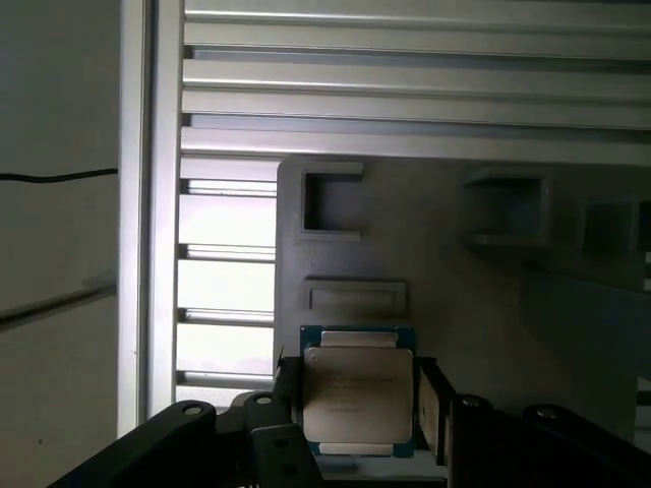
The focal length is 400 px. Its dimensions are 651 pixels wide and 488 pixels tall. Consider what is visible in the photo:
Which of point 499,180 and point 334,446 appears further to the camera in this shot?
point 499,180

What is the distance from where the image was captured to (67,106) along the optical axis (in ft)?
3.51

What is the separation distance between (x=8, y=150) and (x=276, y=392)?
131.4cm

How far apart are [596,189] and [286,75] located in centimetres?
19.4

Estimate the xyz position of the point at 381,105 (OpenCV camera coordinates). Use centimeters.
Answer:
(3.3, -8.5, 23.7)

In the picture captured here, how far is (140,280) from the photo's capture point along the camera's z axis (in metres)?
0.25

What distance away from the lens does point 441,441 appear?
0.12 meters

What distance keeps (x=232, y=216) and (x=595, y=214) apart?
20.8 cm

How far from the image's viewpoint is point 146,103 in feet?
0.79

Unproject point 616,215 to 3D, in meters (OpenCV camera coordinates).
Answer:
(0.149, -0.017, 0.205)

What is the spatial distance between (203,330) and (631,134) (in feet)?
0.93

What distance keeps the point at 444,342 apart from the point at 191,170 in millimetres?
183

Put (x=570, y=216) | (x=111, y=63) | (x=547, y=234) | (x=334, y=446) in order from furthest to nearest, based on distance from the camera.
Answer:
(x=111, y=63) > (x=570, y=216) > (x=547, y=234) > (x=334, y=446)

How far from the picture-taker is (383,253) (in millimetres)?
236

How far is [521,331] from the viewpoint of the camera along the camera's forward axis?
9.33 inches

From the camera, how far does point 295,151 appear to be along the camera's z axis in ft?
0.79

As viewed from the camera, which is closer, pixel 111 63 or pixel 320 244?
pixel 320 244

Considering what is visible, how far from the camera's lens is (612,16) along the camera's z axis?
0.23 m

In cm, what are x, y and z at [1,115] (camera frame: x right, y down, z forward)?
(-87.8, -36.1, 107.5)

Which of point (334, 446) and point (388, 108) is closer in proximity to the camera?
point (334, 446)

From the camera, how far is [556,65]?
0.23 meters

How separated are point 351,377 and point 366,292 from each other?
77 mm

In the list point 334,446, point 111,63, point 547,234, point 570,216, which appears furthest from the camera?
point 111,63
